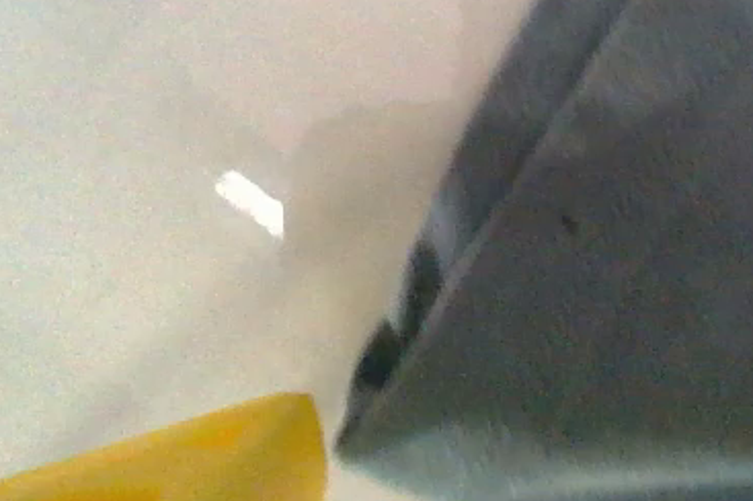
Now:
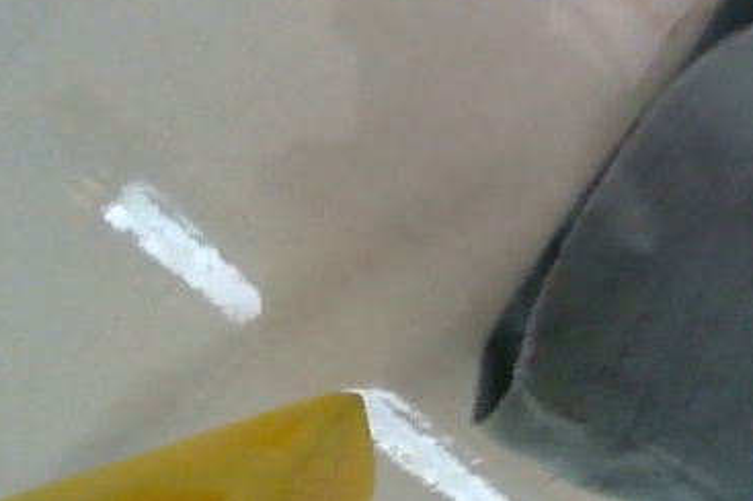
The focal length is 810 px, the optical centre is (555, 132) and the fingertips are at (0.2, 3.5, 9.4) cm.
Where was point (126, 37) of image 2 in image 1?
[35, 39]
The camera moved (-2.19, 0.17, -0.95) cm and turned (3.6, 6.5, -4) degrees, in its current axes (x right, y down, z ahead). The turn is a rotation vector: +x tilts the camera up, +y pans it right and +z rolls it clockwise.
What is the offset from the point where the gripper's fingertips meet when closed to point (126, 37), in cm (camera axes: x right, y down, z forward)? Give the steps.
Match in image 1: (35, 39)
Lens distortion: small
With the camera's turn undone = (35, 39) rotated by (-3.6, -6.5, 4) degrees = (-94, 42)
Disparity in x = -94 − 126 = -220 px
Pixels from centre = -94 − 555 = -649 px
Depth = (focal length × move right − pixels from centre × move ahead) / disparity = (810 × (-2.19) − (-649) × (-0.95)) / (-220) = (-1773.9 − 616.55) / (-220) = -2390.45 / (-220) = 10.9 cm
Right of the camera = (x − centre x) × depth / focal length = (126 − 555) × 10.9 / 810 = -5.8 cm
Down from the camera = (y − centre y) × depth / focal length = (37 − 132) × 10.9 / 810 = -1.3 cm
Offset = (right, down, depth) − fingertips = (-5.8, -1.3, 10.9) − (0.2, 3.5, 9.4) = (-6.0, -4.8, 1.5) cm
Would closing now pinch that exact spot? no
